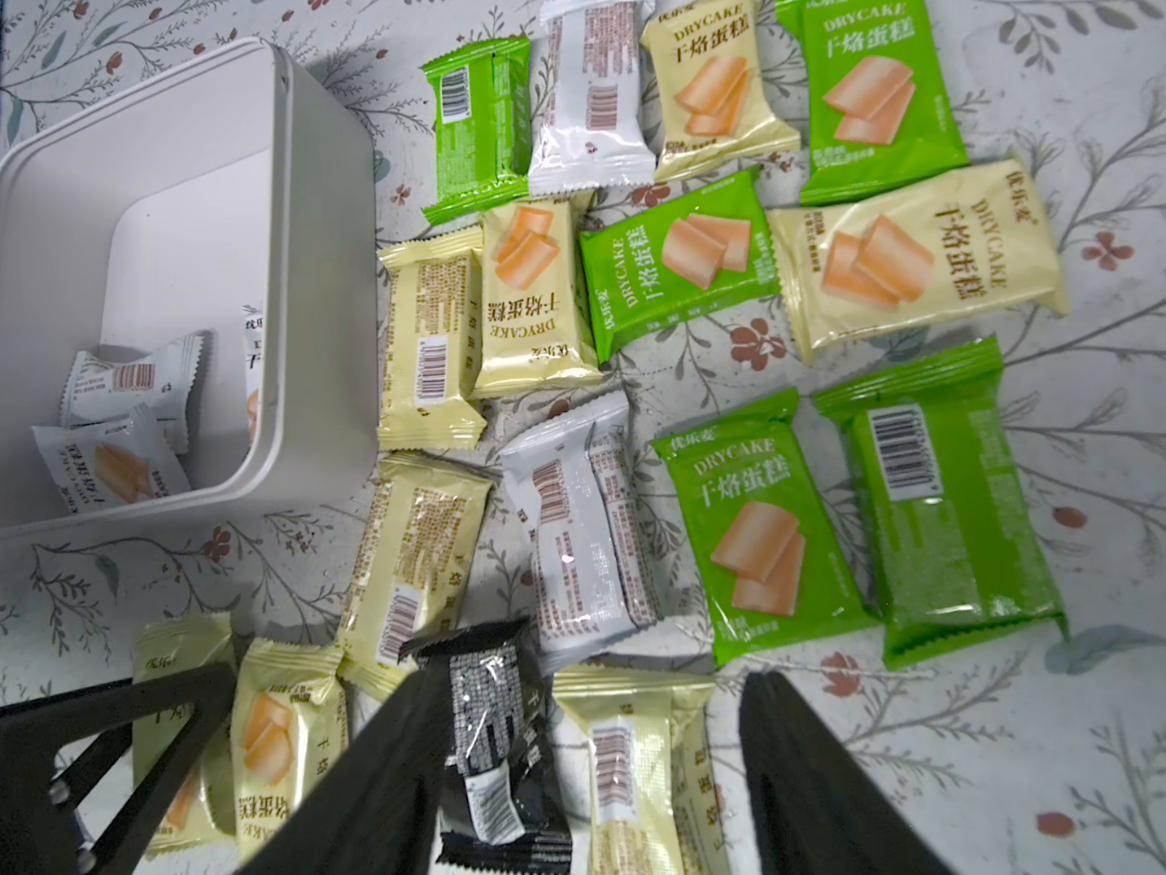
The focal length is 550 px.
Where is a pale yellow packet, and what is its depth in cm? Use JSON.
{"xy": [941, 249], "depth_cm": 17.7}
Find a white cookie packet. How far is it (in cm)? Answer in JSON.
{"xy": [566, 463], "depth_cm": 20.2}
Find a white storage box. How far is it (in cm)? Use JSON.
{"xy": [192, 202], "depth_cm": 31.6}
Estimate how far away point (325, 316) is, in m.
0.229
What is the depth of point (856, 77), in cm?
19.9
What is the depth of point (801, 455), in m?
0.179
